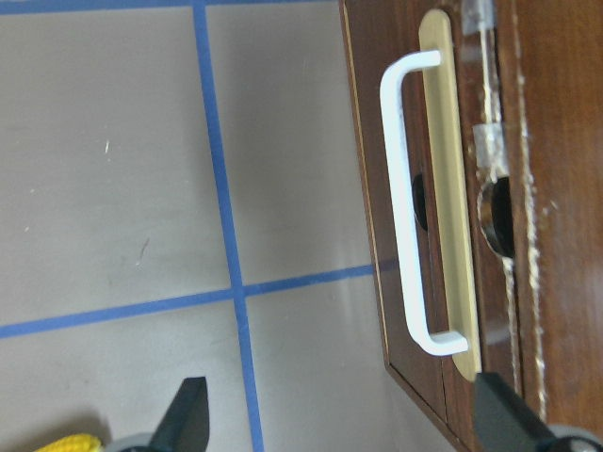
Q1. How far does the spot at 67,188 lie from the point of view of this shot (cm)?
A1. approximately 34.1 centimetres

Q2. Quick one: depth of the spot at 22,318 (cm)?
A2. approximately 34.7 centimetres

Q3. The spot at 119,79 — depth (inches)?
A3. approximately 13.3 inches

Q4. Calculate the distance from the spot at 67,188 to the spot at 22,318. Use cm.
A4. approximately 11.0 centimetres

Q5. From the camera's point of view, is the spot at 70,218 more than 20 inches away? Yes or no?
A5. no

